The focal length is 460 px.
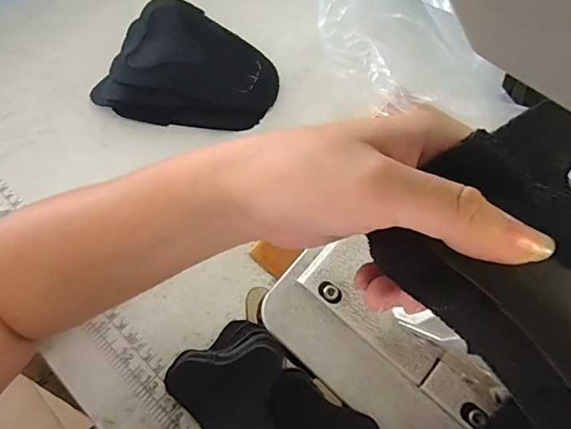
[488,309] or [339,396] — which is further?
[339,396]

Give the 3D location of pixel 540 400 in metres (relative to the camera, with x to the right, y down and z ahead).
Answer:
(0.074, 0.053, 0.143)

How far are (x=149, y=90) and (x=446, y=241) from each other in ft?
1.033

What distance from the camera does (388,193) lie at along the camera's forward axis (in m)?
0.143

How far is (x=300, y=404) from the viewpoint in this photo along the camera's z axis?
1.011 feet

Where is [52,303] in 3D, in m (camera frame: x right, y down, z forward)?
(-0.128, 0.048, 0.246)

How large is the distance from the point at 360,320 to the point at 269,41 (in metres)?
0.296

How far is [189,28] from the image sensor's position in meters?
0.408

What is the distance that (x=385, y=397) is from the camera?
0.313m

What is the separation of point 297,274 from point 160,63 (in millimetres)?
221

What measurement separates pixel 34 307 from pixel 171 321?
0.103 metres

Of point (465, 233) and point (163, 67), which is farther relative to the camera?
point (163, 67)

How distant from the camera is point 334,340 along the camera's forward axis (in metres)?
0.324

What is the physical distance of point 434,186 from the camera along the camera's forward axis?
14.3 cm

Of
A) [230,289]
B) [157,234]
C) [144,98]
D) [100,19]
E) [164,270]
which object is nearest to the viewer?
[157,234]

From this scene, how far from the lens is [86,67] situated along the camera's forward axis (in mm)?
424

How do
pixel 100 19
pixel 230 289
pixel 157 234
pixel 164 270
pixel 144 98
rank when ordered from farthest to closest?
pixel 100 19, pixel 144 98, pixel 230 289, pixel 164 270, pixel 157 234

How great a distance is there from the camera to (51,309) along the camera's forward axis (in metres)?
0.250

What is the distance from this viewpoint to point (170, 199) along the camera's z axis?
0.193 metres

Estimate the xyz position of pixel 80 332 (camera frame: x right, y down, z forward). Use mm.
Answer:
(-145, 82, 321)

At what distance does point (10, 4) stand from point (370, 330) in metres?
0.494

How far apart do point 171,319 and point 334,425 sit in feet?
0.422

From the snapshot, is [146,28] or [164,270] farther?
[146,28]
